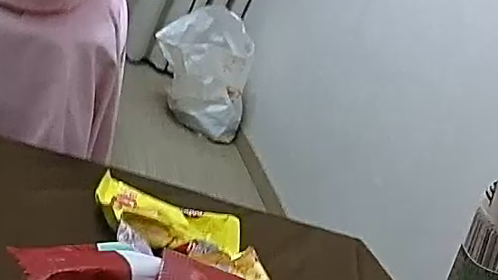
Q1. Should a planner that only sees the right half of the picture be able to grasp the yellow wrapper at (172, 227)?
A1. no

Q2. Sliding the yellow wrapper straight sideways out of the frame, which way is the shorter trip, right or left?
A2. left

